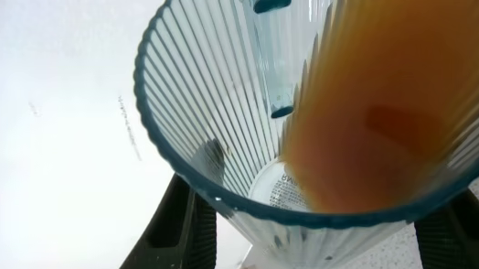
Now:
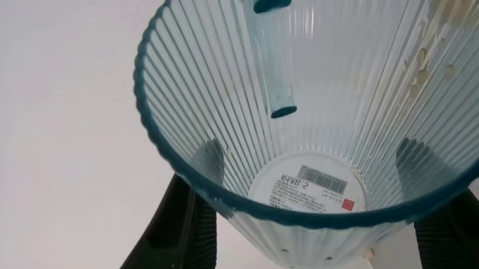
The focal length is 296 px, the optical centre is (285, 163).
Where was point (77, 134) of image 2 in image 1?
out of view
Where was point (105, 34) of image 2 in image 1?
out of view
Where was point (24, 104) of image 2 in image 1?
out of view
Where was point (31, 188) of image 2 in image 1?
out of view
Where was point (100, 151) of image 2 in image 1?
out of view
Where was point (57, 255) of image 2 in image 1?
out of view
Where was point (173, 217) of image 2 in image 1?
on the gripper
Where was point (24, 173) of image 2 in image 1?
out of view
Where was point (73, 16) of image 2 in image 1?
out of view
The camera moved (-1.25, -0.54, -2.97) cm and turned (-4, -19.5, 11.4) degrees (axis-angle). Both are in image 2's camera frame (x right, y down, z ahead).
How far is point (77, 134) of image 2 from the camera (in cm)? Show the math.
Match in image 1: out of view, so can't triangulate
Depth by eye ≈ 37.6 cm
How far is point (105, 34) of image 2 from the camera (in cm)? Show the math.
Match in image 1: out of view, so can't triangulate
Depth by eye ≈ 31.2 cm
